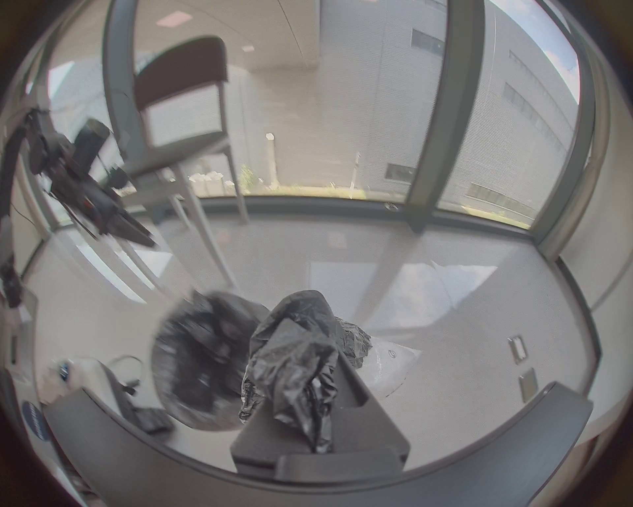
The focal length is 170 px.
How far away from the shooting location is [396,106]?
54.2 centimetres

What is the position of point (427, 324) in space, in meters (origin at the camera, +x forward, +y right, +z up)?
(0.483, 0.374, -0.238)

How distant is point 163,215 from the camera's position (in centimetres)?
79.6

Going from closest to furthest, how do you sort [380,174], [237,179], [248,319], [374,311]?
1. [248,319]
2. [374,311]
3. [237,179]
4. [380,174]

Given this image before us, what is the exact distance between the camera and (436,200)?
26.54 inches

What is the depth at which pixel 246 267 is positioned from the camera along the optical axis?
2.050ft

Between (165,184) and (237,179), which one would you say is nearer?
(165,184)

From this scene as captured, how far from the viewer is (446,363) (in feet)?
1.273

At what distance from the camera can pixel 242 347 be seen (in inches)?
11.88

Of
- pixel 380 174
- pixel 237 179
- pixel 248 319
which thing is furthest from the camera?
pixel 380 174

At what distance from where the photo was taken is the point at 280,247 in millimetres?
702

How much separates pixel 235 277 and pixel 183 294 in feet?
0.715

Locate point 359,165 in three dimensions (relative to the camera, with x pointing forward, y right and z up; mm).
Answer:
(752, 209, 423)

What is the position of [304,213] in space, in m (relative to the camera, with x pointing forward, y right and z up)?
(0.844, -0.061, 0.203)

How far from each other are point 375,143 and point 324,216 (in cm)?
42.9

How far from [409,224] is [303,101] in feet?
2.580

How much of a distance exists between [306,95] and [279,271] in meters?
0.719

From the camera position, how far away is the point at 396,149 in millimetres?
680

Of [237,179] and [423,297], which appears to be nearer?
[423,297]

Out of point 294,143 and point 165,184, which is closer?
point 165,184

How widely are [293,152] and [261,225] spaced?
0.379 m

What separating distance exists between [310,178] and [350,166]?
0.686 feet

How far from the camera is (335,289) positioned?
575mm
